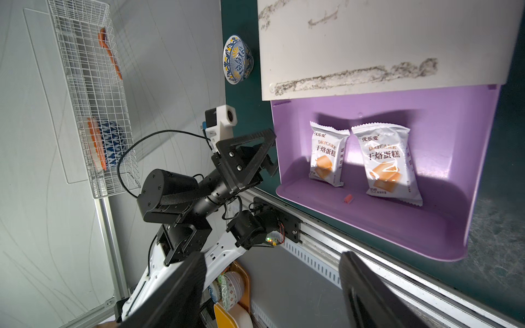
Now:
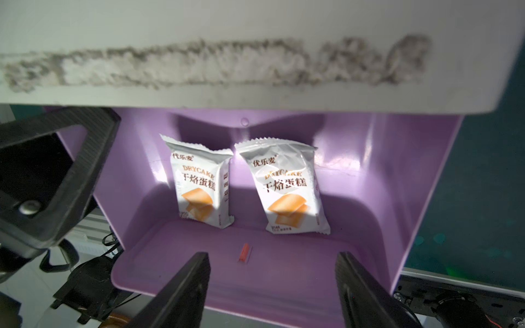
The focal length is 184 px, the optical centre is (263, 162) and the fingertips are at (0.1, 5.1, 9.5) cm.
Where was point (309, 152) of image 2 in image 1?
[403, 132]
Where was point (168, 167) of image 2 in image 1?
[309, 145]
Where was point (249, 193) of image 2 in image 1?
[357, 168]
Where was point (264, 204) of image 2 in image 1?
[367, 173]
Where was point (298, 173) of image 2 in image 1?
[394, 147]
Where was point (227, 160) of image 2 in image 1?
[345, 137]
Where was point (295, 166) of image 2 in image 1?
[391, 142]
